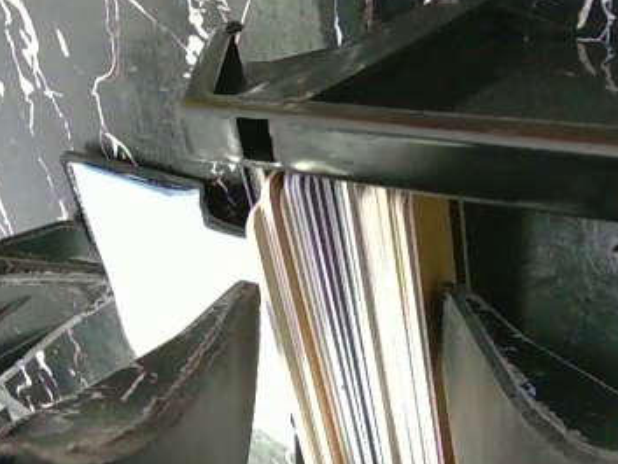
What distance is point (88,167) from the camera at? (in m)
About 0.275 m.
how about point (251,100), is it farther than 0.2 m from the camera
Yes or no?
No.
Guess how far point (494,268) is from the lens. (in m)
About 0.180 m.
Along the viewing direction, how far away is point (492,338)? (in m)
About 0.106 m.
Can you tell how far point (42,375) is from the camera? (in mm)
About 439 mm.
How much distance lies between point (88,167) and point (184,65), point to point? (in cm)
About 7.5 cm.
